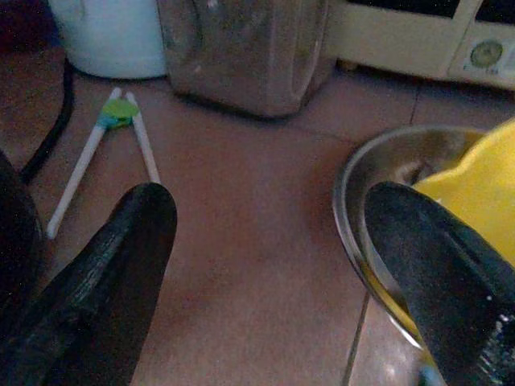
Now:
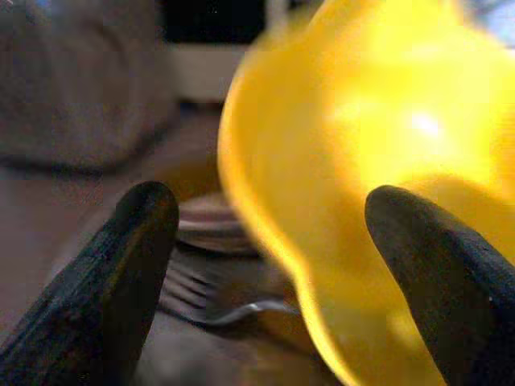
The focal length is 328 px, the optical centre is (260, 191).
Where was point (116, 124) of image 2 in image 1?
[293, 78]
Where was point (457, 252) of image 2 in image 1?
on the gripper
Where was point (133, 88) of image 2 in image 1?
[315, 45]
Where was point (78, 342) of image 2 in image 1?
on the gripper
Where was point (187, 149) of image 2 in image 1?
[333, 110]
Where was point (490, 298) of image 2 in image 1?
on the gripper
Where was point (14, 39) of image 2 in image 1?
out of view
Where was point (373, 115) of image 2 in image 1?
out of view
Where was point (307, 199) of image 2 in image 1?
out of view
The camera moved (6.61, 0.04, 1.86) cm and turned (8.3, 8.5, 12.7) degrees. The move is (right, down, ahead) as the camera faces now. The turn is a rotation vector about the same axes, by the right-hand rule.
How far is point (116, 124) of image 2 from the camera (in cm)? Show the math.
In image 1: (293, 78)
Lens distortion: small
Corrected for the turn = (293, 78) rotated by (-8.3, -8.5, -12.7) degrees = (225, 130)
Parallax in x = 225 - 116 = 109 px
Pixels from centre = 225 - 260 = -35 px
Depth = (focal length · move right - pixels from centre · move ahead) / parallax = (328 · 6.61 - (-35) · 1.86) / 109 = (2168.08 - (-65.1)) / 109 = 2233.18 / 109 = 20.5 cm
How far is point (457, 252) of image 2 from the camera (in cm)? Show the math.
In image 1: it moves with the camera, so can't triangulate
Depth ≈ 6.6 cm
